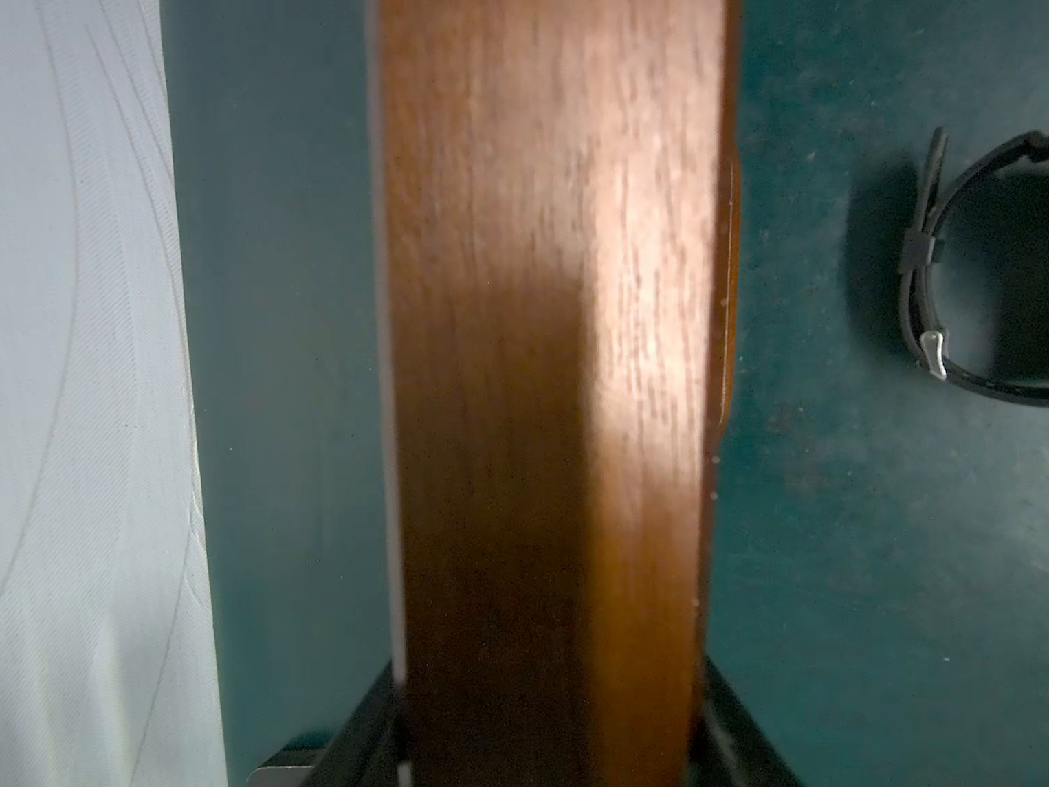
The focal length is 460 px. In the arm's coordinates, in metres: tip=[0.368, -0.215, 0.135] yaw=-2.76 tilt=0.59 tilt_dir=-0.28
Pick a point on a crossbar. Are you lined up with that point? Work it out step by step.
Crossbar: pixel (550, 357)
Going straight down, the gripper lands at: (546, 660)
Error right in the image ≈ 0.014 m
Error up in the image ≈ 0.059 m
Image right, in the arm's axes = (cos(yaw), sin(yaw)) = (cos(-2.76), sin(-2.76)) = (-0.928, -0.372)
Image up, in the arm's axes = (-sin(yaw), cos(yaw)) = (0.372, -0.928)
Move = error right · image right + error up · image up = 0.014 · (-0.928, -0.372) + 0.059 · (0.372, -0.928) = (0.009, -0.060) m
Target = tip + move = (0.368, -0.215) + (0.009, -0.060) = (0.377, -0.275) m
Length of the move = √(0.009² + (-0.060)²) = 0.061 m
Lined up (within 0.02 m)? 0.061 ≥ 0.02, so no
